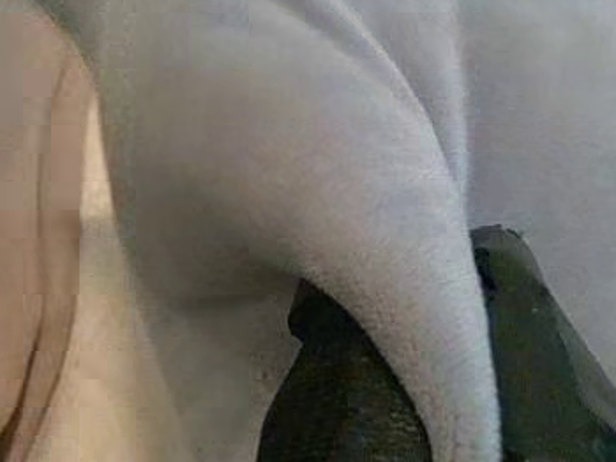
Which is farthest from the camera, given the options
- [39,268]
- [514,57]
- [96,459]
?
[39,268]

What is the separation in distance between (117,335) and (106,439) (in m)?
0.058

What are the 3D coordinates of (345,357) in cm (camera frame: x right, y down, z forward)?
(0.3, 1.1, 6.6)

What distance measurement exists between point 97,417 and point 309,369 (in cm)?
30.4

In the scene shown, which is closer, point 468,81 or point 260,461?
point 260,461

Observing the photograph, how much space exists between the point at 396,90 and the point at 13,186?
0.371 m

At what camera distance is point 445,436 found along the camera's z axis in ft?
0.196

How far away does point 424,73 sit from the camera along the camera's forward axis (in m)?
0.107

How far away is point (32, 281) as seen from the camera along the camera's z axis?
1.301 feet

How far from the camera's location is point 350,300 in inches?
2.68

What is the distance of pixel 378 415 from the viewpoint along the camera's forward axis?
6.2 cm

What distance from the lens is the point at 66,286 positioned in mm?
407

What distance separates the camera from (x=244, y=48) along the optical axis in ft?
0.326

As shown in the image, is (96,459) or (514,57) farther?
(96,459)

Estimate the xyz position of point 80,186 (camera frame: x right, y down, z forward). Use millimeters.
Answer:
(-144, -28, 475)

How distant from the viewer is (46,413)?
0.355m

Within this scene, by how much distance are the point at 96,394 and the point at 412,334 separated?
0.319 metres

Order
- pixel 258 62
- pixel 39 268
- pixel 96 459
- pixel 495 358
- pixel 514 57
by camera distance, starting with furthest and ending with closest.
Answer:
pixel 39 268 > pixel 96 459 > pixel 514 57 > pixel 258 62 > pixel 495 358

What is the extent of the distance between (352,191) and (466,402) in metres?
0.024

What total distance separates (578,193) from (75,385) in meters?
0.306

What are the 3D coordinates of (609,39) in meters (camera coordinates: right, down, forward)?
(0.053, -0.034, 0.123)

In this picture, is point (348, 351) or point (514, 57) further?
point (514, 57)

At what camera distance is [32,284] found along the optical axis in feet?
1.296
